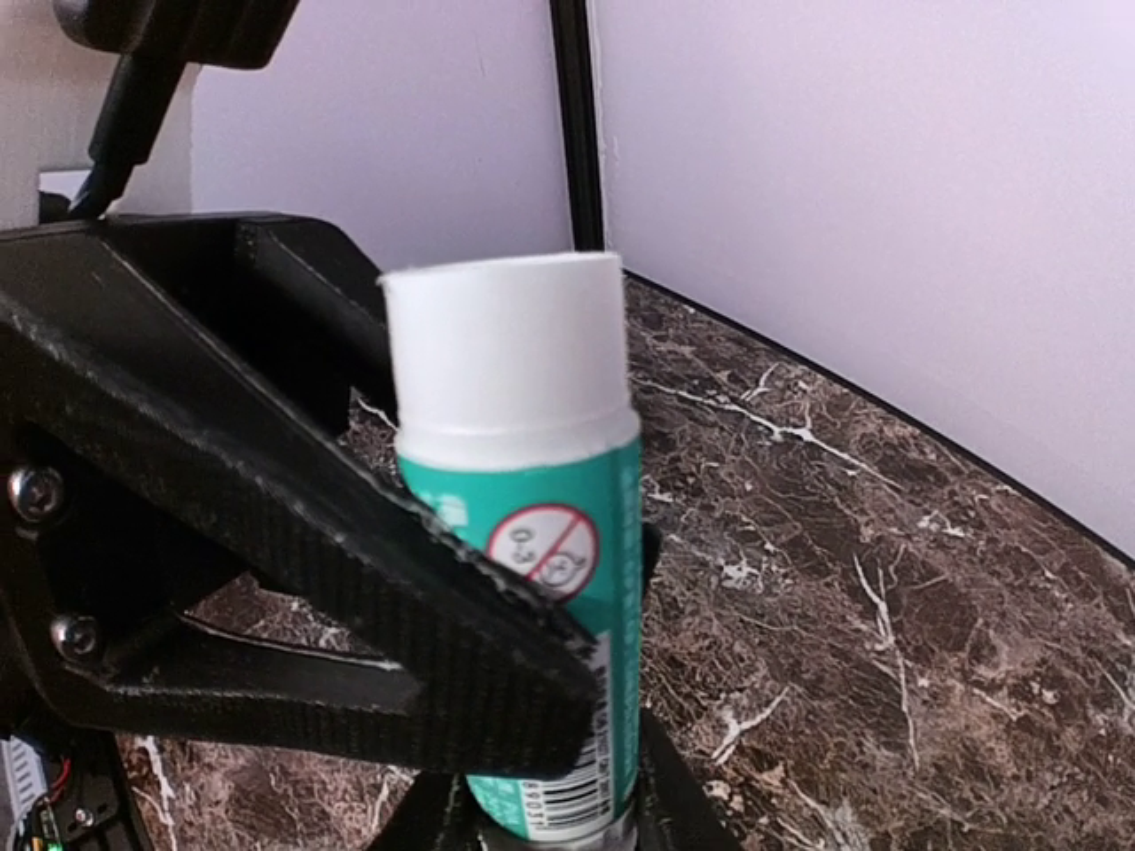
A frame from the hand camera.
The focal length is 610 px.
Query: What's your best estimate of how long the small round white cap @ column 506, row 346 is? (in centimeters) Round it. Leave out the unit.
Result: 2
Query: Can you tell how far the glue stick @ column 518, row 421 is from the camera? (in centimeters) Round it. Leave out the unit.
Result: 5
